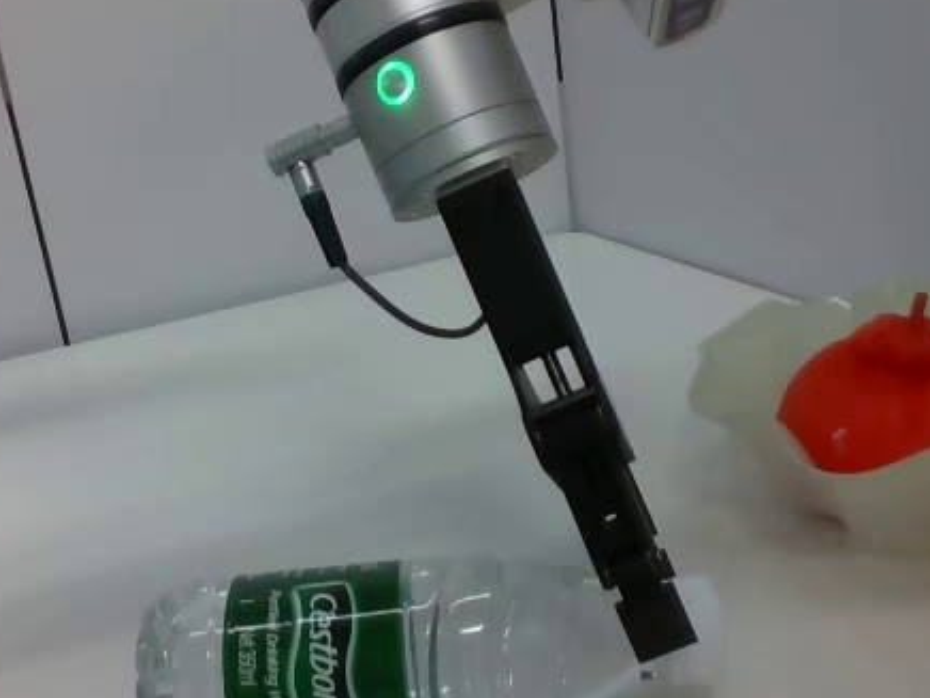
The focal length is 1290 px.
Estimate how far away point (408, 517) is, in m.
0.581
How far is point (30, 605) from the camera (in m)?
0.549
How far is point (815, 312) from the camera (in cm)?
60.2
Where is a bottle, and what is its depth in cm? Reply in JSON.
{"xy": [414, 660], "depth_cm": 39.1}
